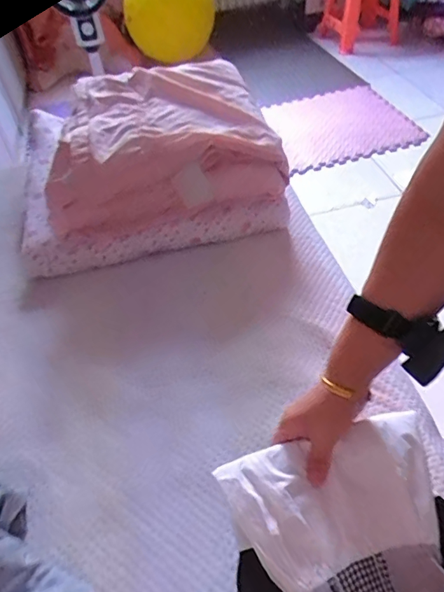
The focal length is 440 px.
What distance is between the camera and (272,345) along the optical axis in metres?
0.74

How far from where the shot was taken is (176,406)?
2.270 ft

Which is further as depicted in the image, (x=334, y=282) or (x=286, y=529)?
(x=334, y=282)

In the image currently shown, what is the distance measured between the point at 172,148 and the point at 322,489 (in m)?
0.62

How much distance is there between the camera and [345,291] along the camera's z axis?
2.658ft

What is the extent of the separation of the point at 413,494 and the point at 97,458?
42.3 centimetres

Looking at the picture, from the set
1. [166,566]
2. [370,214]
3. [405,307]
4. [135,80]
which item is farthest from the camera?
[370,214]

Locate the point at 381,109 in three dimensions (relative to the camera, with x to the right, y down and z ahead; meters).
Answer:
(0.840, -0.981, 2.324)

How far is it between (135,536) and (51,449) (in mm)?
190

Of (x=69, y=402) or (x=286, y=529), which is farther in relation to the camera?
(x=69, y=402)

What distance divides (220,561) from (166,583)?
69 mm

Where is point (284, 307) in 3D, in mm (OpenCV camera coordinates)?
(111, 20, 788)

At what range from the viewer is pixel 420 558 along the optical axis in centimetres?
44.8

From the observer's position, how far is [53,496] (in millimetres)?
613

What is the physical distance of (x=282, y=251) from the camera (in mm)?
903

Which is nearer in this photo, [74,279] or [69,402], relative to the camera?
[69,402]

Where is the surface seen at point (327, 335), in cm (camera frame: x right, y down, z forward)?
(17.7, 6.7, 74.0)

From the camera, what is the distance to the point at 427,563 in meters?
0.45

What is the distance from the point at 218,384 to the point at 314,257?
338 millimetres

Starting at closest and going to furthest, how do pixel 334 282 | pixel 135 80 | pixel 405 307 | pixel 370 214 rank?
pixel 405 307 < pixel 334 282 < pixel 135 80 < pixel 370 214

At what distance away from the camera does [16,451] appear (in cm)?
66.0

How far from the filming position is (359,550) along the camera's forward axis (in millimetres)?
449

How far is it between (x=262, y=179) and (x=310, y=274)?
0.21m
